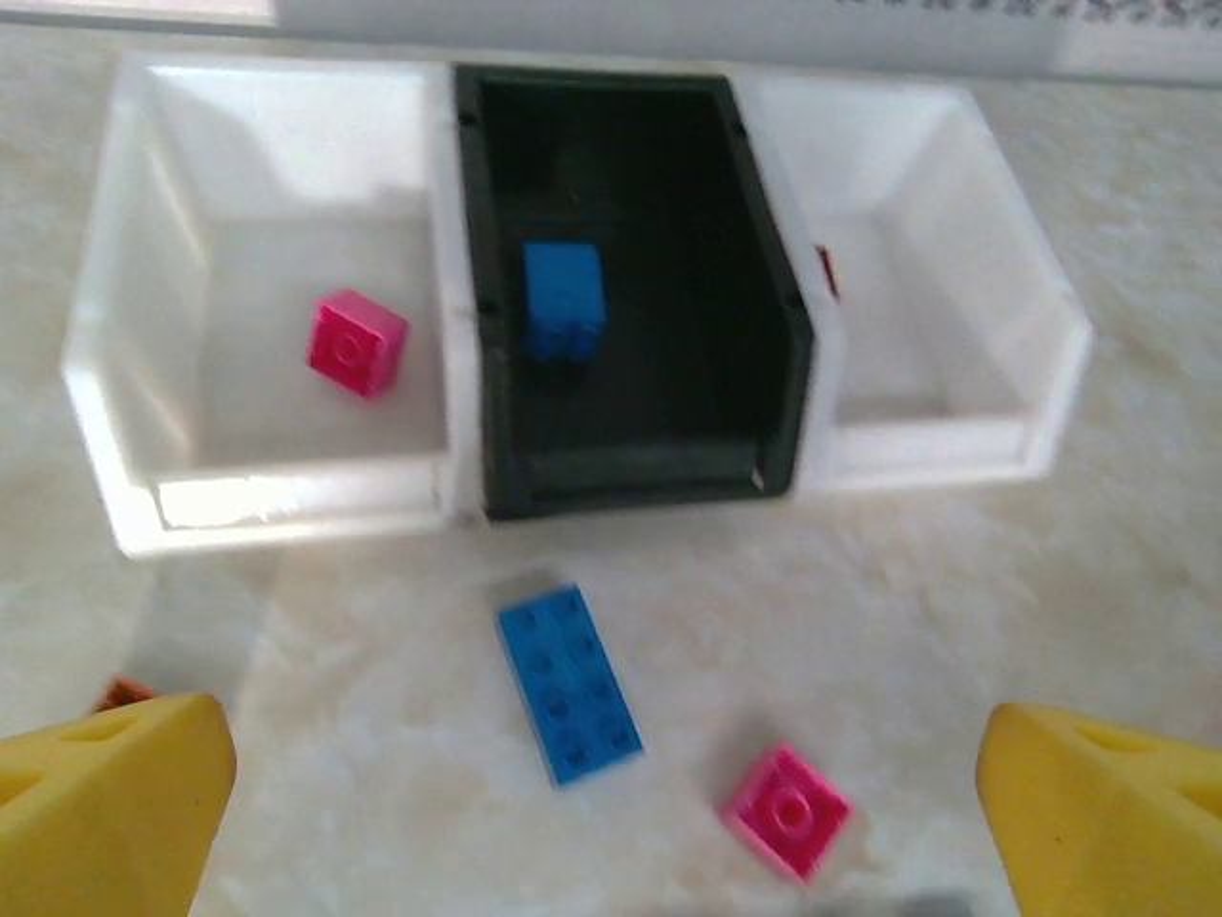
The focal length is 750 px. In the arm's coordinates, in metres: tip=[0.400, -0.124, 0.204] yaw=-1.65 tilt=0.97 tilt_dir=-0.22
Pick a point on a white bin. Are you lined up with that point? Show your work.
White bin: at (957, 333)
Going straight down, the gripper lands at: (491, 822)
Offset right in the picture ≈ 0.203 m
Offset up in the picture ≈ 0.214 m
Picture right, in the arm's axes = (cos(yaw), sin(yaw)) = (cos(-1.65), sin(-1.65)) = (-0.079, -0.997)
Picture up, in the arm's axes = (-sin(yaw), cos(yaw)) = (0.997, -0.079)
Move = offset right × picture right + offset up × picture up = 0.203 × (-0.079, -0.997) + 0.214 × (0.997, -0.079) = (0.197, -0.219) m
Goal = tip + move = (0.400, -0.124) + (0.197, -0.219) = (0.597, -0.343) m
Length of the move = √(0.197² + (-0.219)²) = 0.295 m
Lined up (within 0.02 m)? 0.295 ≥ 0.02, so no
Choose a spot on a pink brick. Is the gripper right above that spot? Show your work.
Pink brick: at (358, 344)
Going straight down, the gripper lands at: (491, 822)
Offset right in the picture ≈ -0.067 m
Offset up in the picture ≈ 0.167 m
Picture right, in the arm's axes = (cos(yaw), sin(yaw)) = (cos(-1.65), sin(-1.65)) = (-0.079, -0.997)
Picture up, in the arm's axes = (-sin(yaw), cos(yaw)) = (0.997, -0.079)
Move = offset right × picture right + offset up × picture up = -0.067 × (-0.079, -0.997) + 0.167 × (0.997, -0.079) = (0.172, 0.054) m
Goal = tip + move = (0.400, -0.124) + (0.172, 0.054) = (0.572, -0.070) m
Length of the move = √(0.172² + 0.054²) = 0.180 m
Lined up (within 0.02 m)? 0.180 ≥ 0.02, so no
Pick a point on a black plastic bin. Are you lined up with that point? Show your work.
Black plastic bin: at (631, 163)
Going straight down, the gripper lands at: (491, 822)
Offset right in the picture ≈ 0.039 m
Offset up in the picture ≈ 0.276 m
Picture right, in the arm's axes = (cos(yaw), sin(yaw)) = (cos(-1.65), sin(-1.65)) = (-0.079, -0.997)
Picture up, in the arm's axes = (-sin(yaw), cos(yaw)) = (0.997, -0.079)
Move = offset right × picture right + offset up × picture up = 0.039 × (-0.079, -0.997) + 0.276 × (0.997, -0.079) = (0.272, -0.061) m
Goal = tip + move = (0.400, -0.124) + (0.272, -0.061) = (0.672, -0.185) m
Length of the move = √(0.272² + (-0.061)²) = 0.279 m
Lined up (within 0.02 m)? 0.279 ≥ 0.02, so no
